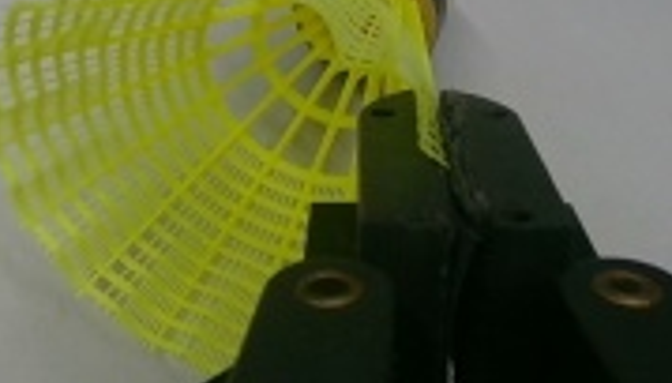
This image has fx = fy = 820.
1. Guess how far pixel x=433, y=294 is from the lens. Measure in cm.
7.6 centimeters.
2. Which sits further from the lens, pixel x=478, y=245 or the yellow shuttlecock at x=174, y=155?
The yellow shuttlecock at x=174, y=155.
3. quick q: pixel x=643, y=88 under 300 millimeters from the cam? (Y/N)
Y.
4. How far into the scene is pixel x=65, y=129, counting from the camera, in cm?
10.6 centimeters.
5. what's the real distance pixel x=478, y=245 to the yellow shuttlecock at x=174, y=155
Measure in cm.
5.3 centimeters.
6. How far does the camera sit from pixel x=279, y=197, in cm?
11.4 centimeters.
